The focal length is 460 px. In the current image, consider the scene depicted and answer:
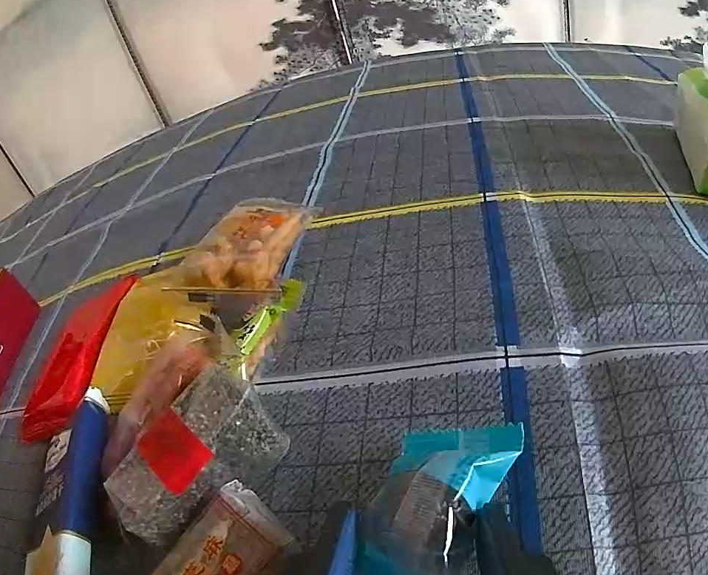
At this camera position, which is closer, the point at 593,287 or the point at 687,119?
the point at 593,287

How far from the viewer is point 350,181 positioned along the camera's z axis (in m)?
0.285

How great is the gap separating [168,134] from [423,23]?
615mm

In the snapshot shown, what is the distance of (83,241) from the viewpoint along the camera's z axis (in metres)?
0.383

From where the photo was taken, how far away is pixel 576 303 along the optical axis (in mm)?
166

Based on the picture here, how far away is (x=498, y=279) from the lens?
0.188 m

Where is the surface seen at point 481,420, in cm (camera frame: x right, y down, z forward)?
(4.2, 4.4, 14.2)

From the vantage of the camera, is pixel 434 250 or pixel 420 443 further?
pixel 434 250

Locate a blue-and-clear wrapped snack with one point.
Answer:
(431,519)

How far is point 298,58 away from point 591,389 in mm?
993

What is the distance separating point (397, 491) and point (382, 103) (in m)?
0.356

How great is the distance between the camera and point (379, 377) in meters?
0.168

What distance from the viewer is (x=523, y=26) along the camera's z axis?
33.85 inches

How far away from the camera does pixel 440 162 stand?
27.5 cm

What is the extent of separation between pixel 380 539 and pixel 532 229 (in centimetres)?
16.3

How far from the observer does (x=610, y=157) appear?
243mm

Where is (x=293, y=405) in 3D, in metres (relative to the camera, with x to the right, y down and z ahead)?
(-0.024, 0.045, 0.170)

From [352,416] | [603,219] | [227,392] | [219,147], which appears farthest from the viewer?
[219,147]
